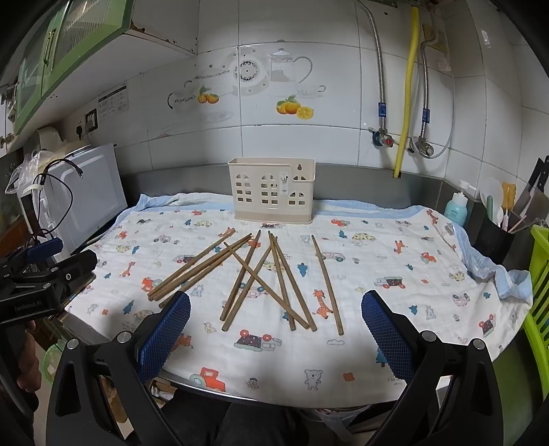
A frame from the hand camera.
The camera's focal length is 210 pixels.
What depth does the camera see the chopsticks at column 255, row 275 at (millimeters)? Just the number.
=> 345
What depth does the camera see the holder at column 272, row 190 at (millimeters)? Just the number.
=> 465
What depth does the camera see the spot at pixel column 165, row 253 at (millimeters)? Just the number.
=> 406
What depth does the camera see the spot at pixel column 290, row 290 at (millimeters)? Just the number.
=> 320
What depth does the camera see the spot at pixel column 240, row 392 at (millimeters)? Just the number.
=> 181
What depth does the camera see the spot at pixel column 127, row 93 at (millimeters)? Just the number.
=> 472
